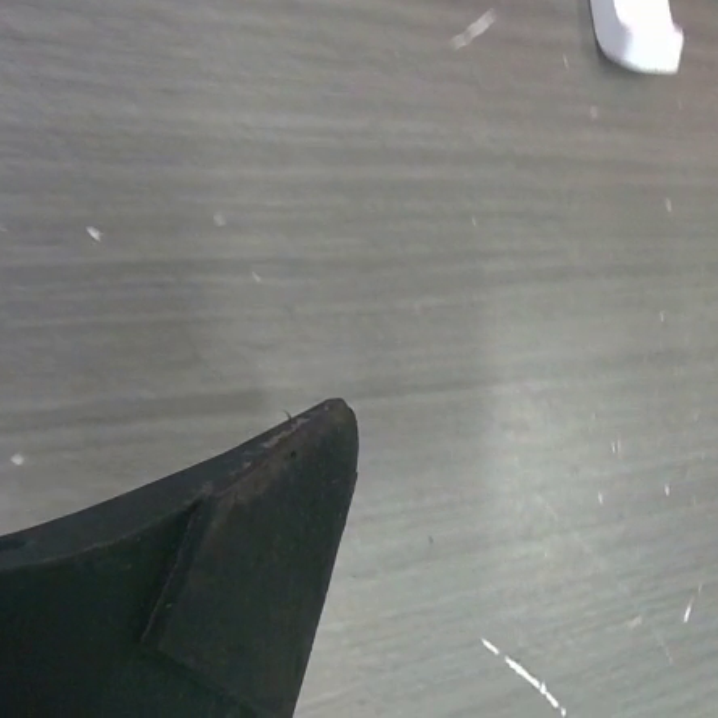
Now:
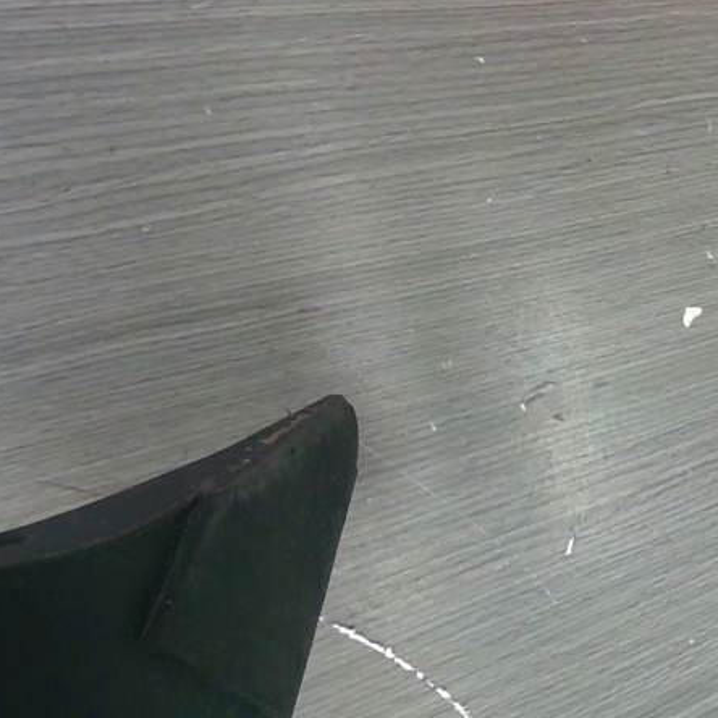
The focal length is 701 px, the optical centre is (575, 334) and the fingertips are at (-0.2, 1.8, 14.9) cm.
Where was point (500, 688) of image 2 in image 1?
out of view
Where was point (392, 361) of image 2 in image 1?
[577, 439]
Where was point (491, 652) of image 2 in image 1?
[618, 698]
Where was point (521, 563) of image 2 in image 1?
[651, 624]
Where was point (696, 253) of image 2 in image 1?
out of view
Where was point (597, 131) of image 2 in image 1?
out of view
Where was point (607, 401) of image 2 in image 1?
out of view
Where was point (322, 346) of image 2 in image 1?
[528, 421]
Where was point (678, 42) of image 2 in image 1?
out of view
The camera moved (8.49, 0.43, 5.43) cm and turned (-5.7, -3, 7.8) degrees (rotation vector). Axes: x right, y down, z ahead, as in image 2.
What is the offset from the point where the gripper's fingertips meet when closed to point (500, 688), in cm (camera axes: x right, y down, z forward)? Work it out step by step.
Same point in image 1: out of view, so can't triangulate
Depth by eye ~ 25.8 cm
Right of the camera = (x - centre x) * depth / focal length = (500 - 575) * 25.8 / 701 = -2.8 cm
Down from the camera = (y - centre y) * depth / focal length = (688 - 334) * 25.8 / 701 = 13.0 cm
From the fingertips = (right, down, depth) - fingertips = (-2.8, 13.0, 25.8) - (-0.2, 1.8, 14.9) = (-2.6, 11.2, 10.9) cm
Would closing now pinch that exact spot? no
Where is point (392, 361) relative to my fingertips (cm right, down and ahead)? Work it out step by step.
Same point in image 1: (577, 439)
Lens distortion: small
With the camera's turn undone = (577, 439) rotated by (5.7, 3, -7.8) degrees = (623, 365)
Parallax in x = 623 - 392 = 231 px
Pixels from centre = 623 - 575 = 48 px
Depth = (focal length * move right - pixels from centre * move ahead) / parallax = (701 * 8.49 - 48 * 5.43) / 231 = (5951.49 - 260.64) / 231 = 5690.85 / 231 = 24.6 cm
Right of the camera = (x - centre x) * depth / focal length = (392 - 575) * 24.6 / 701 = -6.4 cm
Down from the camera = (y - centre y) * depth / focal length = (361 - 334) * 24.6 / 701 = 0.9 cm
From the fingertips = (right, down, depth) - fingertips = (-6.4, 0.9, 24.6) - (-0.2, 1.8, 14.9) = (-6.2, -0.9, 9.7) cm
Would closing now pinch that exact spot? no
